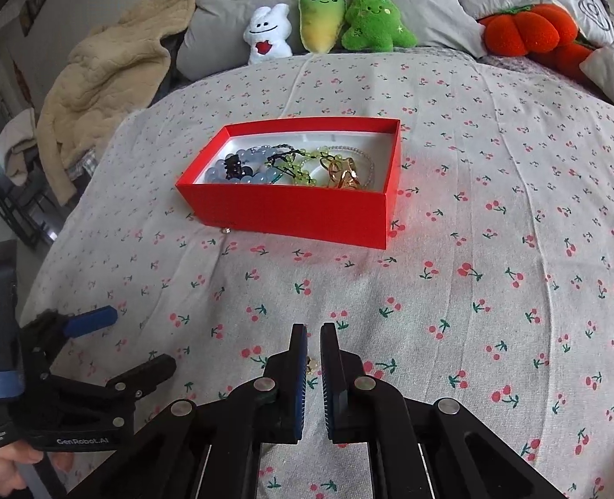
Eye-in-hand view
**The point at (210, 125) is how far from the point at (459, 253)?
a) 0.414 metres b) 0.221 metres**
a) 0.414 metres

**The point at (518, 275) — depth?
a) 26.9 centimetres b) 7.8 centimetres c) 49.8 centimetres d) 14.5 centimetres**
d) 14.5 centimetres

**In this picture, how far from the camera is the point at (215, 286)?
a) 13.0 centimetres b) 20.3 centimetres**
b) 20.3 centimetres

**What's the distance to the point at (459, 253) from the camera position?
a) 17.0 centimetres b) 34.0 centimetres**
a) 17.0 centimetres

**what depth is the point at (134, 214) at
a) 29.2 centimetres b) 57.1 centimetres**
a) 29.2 centimetres

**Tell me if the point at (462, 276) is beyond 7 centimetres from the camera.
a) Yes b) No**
a) Yes

